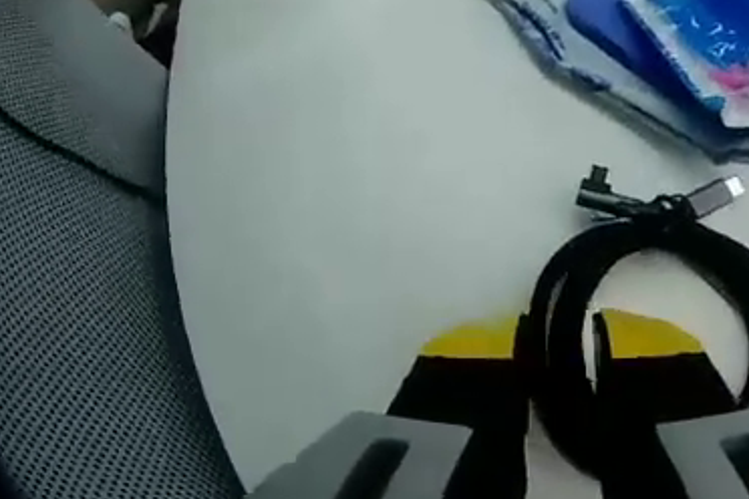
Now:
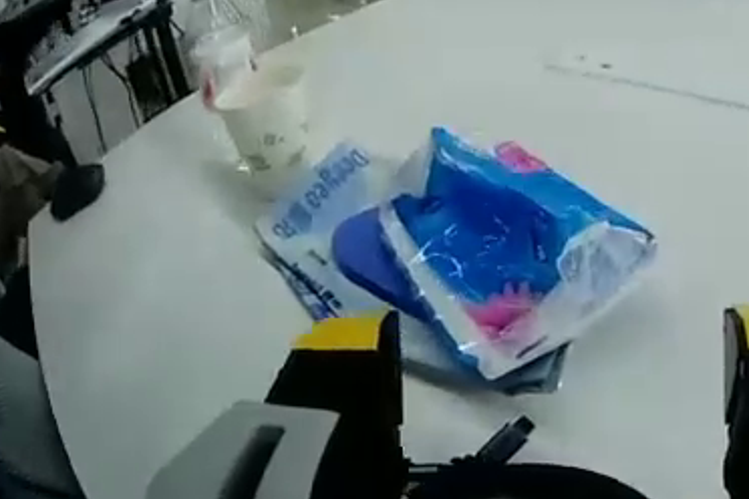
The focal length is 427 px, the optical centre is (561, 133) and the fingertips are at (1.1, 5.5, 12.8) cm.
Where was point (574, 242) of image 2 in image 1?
out of view
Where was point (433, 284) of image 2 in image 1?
[677, 43]
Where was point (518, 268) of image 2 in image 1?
out of view
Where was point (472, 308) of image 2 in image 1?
[712, 70]
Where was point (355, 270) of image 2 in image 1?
[586, 22]
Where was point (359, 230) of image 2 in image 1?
out of view
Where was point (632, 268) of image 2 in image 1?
out of view
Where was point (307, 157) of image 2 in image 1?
out of view
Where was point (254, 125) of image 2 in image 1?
out of view
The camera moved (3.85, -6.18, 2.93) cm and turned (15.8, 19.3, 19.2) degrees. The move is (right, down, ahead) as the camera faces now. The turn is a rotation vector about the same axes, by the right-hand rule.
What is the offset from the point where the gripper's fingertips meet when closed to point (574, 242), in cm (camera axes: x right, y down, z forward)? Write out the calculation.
Match in image 1: out of view, so can't triangulate
Estimated depth ≈ 14.8 cm
Right of the camera = (x − centre x) × depth / focal length = (574 − 561) × 14.8 / 427 = 0.5 cm
Down from the camera = (y − centre y) × depth / focal length = (242 − 133) × 14.8 / 427 = 3.8 cm
Offset = (right, down, depth) − fingertips = (0.5, 3.8, 14.8) − (1.1, 5.5, 12.8) = (-0.6, -1.7, 2.0) cm
Between the fingers? no
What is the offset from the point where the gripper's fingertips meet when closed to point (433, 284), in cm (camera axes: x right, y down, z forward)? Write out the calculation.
Match in image 1: (677, 43)
Lens distortion: too large to triangulate
Estimated depth ≈ 18.3 cm
Right of the camera ≈ -5.9 cm
Down from the camera ≈ 7.0 cm
Offset = (right, down, depth) − fingertips = (-5.9, 7.0, 18.3) − (1.1, 5.5, 12.8) = (-7.0, 1.5, 5.5) cm
Between the fingers? no
